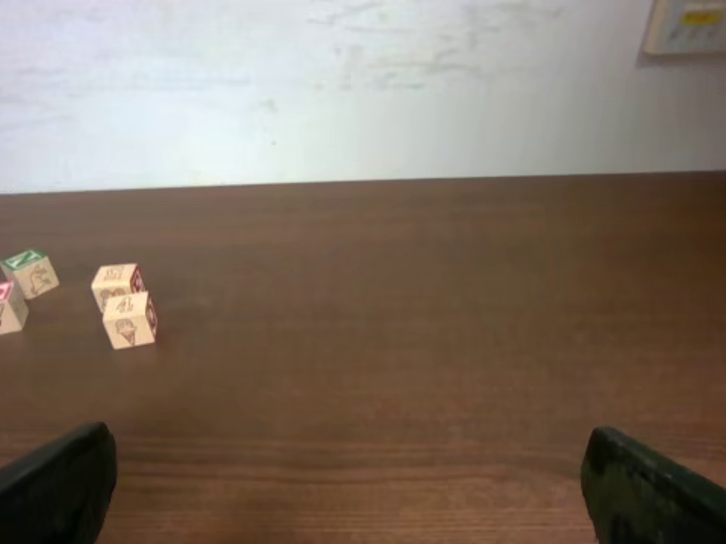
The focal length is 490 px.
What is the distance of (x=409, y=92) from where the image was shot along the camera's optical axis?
56.7 cm

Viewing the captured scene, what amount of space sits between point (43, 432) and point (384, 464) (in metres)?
0.216

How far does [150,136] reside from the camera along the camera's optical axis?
1.913 feet

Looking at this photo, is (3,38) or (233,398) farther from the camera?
(3,38)

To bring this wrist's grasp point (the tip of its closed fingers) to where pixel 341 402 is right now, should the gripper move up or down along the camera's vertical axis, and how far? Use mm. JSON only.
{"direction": "down", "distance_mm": 51}

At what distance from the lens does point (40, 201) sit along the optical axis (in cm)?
59.5

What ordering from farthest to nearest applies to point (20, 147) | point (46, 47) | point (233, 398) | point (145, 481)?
point (20, 147) > point (46, 47) > point (233, 398) > point (145, 481)

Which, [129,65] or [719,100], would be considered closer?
[129,65]

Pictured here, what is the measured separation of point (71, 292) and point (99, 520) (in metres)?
0.405

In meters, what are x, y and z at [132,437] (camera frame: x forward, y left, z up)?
(0.299, 0.144, -0.103)

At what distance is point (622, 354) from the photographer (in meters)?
0.358

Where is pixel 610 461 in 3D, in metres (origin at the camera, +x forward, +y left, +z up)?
(0.087, -0.043, -0.033)

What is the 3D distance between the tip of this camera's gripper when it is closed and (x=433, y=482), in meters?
0.201

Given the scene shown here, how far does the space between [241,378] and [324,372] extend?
0.058 meters

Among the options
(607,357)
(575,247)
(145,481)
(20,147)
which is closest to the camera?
(145,481)

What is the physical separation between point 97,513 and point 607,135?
0.659 meters

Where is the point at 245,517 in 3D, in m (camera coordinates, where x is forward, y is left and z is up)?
(0.256, 0.062, -0.130)

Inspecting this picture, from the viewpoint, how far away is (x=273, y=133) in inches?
23.17

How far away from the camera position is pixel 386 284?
0.435 meters

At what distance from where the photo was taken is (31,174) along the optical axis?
602 mm

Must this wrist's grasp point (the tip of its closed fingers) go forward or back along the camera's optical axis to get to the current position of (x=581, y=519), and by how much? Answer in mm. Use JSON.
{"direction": "forward", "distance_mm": 160}

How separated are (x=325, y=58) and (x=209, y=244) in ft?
0.797

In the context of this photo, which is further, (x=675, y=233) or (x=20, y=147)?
(x=20, y=147)

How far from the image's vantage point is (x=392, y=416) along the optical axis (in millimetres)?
312

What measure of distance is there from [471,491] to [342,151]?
438mm

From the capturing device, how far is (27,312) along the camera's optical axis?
407mm

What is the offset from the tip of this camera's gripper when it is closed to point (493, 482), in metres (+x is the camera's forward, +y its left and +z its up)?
(0.178, -0.076, -0.082)
